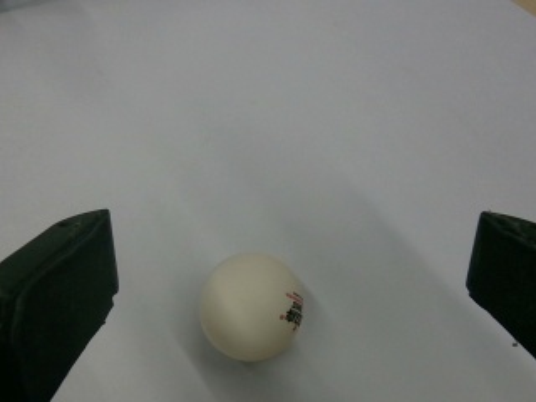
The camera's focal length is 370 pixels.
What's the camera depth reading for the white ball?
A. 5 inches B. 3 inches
A. 5 inches
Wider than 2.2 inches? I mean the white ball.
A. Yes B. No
B. No
